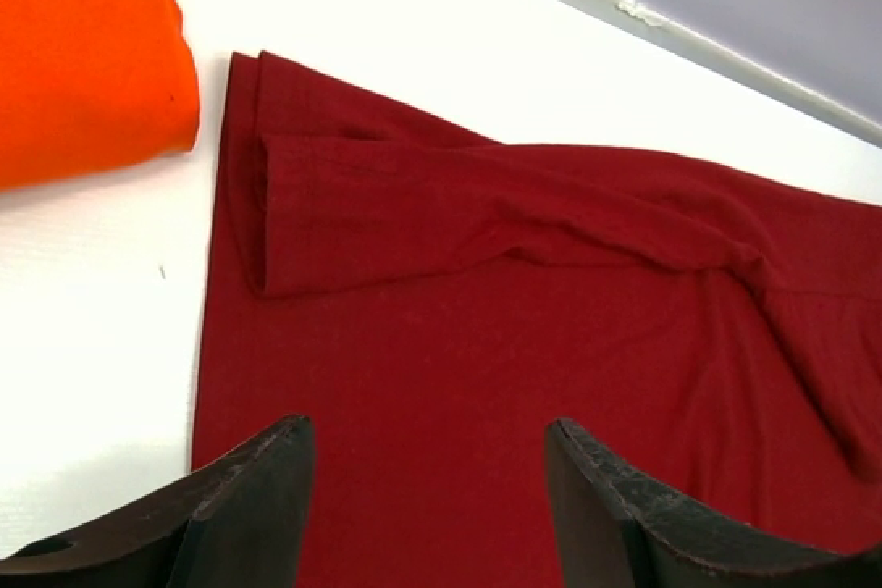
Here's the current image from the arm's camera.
**In the photo, is the orange t-shirt located at (65, 71) further right or further left than the red cloth located at (435, 289)?**
left

**Answer farther or closer: relative to the camera, which way must the red cloth located at (435, 289) move to reach the orange t-shirt located at (65, 71)?**
closer

**To get the red cloth located at (435, 289) onto the orange t-shirt located at (65, 71), is the required image direction down or up?**
up

